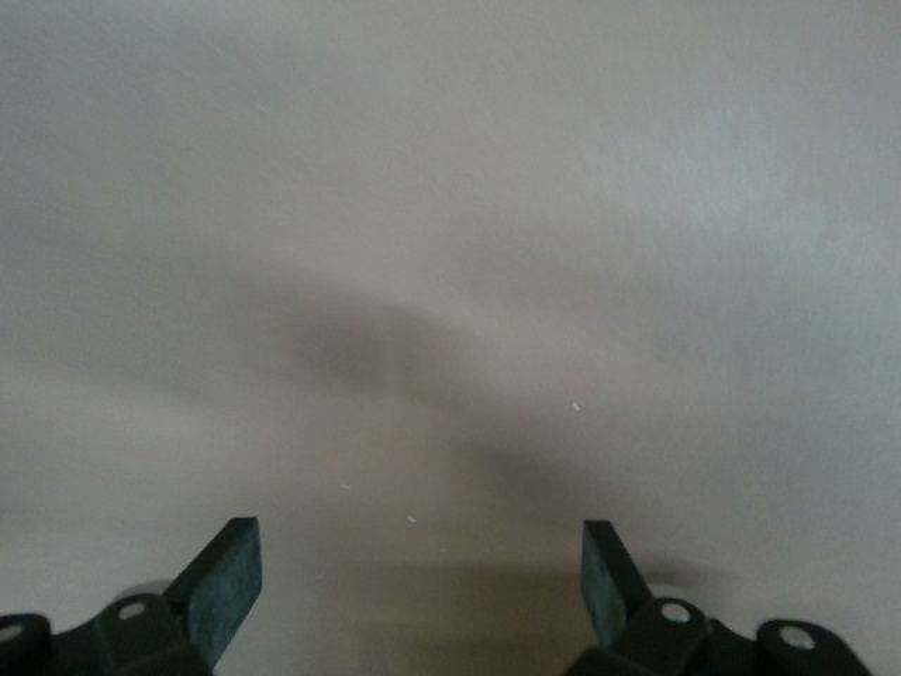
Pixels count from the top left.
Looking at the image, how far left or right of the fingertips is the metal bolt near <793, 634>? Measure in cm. Estimate: 7 centimeters to the right.
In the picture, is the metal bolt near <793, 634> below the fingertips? Yes.
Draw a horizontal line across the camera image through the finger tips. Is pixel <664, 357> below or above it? In the camera image, pixel <664, 357> is above the finger tips.
